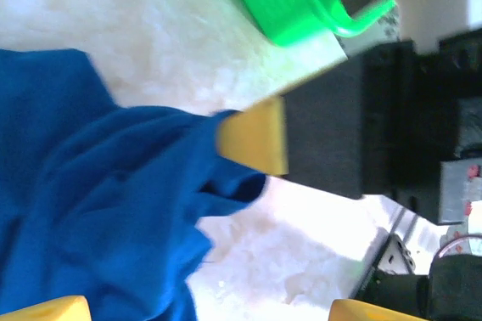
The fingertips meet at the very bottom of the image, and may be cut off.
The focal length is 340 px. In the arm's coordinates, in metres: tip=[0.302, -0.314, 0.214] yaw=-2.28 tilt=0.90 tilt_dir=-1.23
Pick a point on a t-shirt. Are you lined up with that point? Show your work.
T-shirt: at (85, 198)
Where the gripper would land if it went straight down: (68, 299)
Offset right in the picture ≈ -0.014 m (measured parallel to the ground, though from here the point appears right of the landing spot)
Offset up in the picture ≈ 0.059 m
Picture right, in the arm's axes = (cos(yaw), sin(yaw)) = (cos(-2.28), sin(-2.28)) = (-0.651, -0.759)
Picture up, in the arm's axes = (-sin(yaw), cos(yaw)) = (0.759, -0.651)
Move = offset right · picture right + offset up · picture up = -0.014 · (-0.651, -0.759) + 0.059 · (0.759, -0.651) = (0.054, -0.028) m
New position = tip + move = (0.302, -0.314) + (0.054, -0.028) = (0.356, -0.342) m
Distance to move = √(0.054² + (-0.028)²) = 0.061 m
Lined up (within 0.02 m)? 0.061 ≥ 0.02, so no
